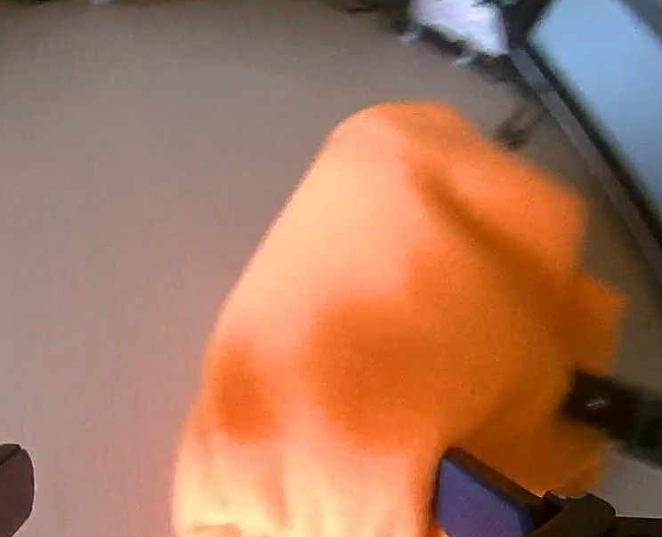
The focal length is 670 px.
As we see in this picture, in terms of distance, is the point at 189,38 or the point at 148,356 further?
the point at 189,38

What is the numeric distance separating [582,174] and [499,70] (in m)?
0.108

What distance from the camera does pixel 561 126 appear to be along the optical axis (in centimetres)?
51.8

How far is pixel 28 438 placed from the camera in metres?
0.210

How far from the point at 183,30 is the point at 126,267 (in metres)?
0.188

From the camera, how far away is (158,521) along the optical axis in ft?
0.710

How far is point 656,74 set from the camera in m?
0.432

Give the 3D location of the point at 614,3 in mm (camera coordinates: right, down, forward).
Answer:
(224, -203, 455)

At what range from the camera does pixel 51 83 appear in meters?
0.316

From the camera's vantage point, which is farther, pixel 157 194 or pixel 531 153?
pixel 531 153

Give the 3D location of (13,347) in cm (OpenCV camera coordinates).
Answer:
(-11.7, 2.9, 22.7)

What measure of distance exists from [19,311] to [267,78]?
22.0cm

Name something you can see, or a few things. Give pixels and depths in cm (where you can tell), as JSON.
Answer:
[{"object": "beige tabletop", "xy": [6, 241], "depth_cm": 25.2}, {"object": "bunched orange cloth garment", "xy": [371, 348]}]

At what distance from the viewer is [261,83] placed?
387 mm

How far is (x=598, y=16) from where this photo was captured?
18.49 inches

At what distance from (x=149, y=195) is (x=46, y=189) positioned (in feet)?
0.156

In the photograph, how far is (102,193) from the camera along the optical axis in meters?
0.288

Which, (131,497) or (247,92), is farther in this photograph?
(247,92)
